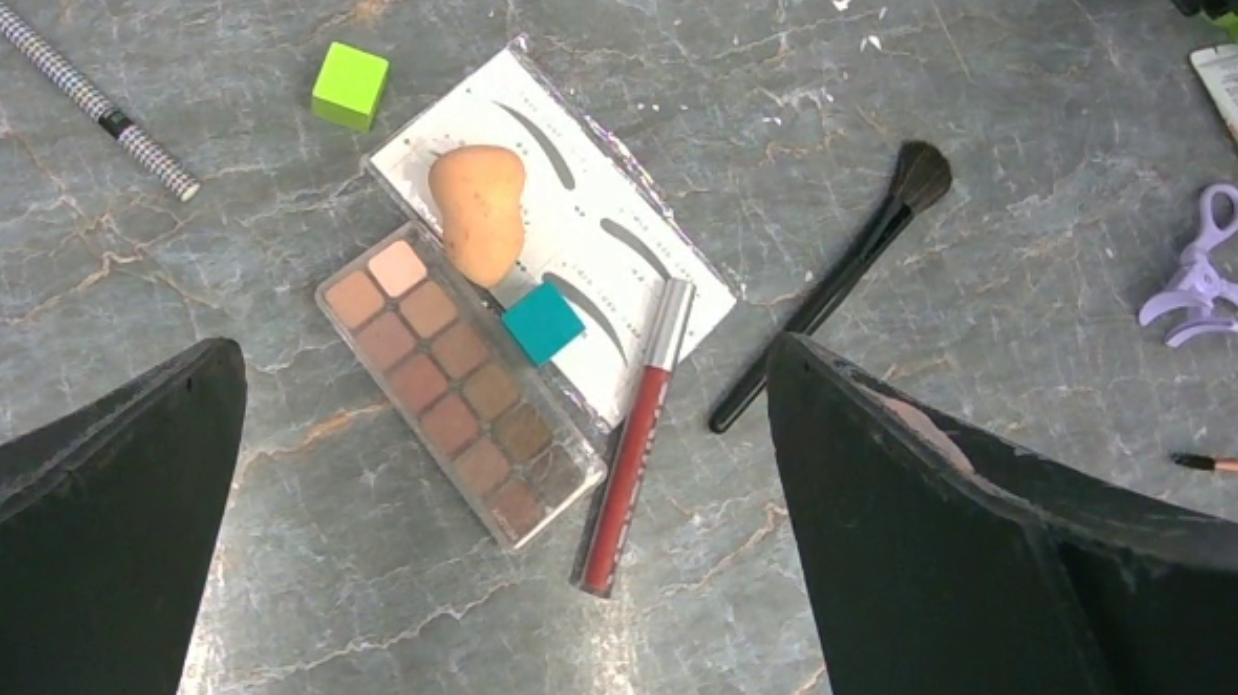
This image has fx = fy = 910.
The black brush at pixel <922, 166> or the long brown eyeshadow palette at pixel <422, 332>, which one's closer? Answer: the long brown eyeshadow palette
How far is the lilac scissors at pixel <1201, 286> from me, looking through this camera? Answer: 43.4 cm
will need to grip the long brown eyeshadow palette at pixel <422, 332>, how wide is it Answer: 5.1 cm
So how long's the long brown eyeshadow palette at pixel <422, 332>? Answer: 13.0 cm
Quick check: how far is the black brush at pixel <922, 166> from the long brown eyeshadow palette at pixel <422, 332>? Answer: 24.7 cm
